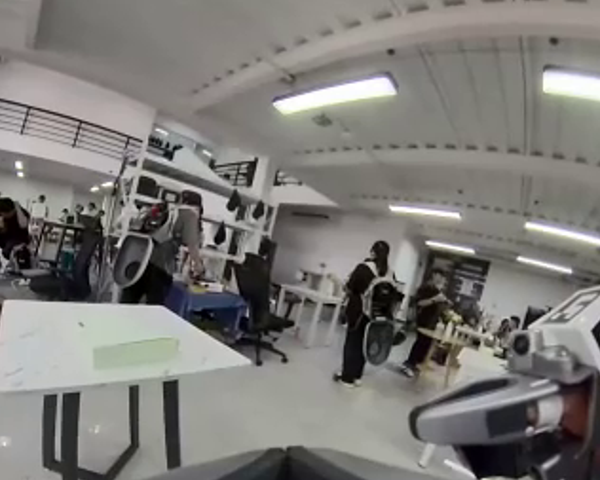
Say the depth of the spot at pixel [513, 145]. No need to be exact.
2.8 m
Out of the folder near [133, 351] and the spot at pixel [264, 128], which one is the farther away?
the spot at pixel [264, 128]
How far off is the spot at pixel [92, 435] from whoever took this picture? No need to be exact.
1.0 m
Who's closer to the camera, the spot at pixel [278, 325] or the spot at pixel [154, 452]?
the spot at pixel [154, 452]
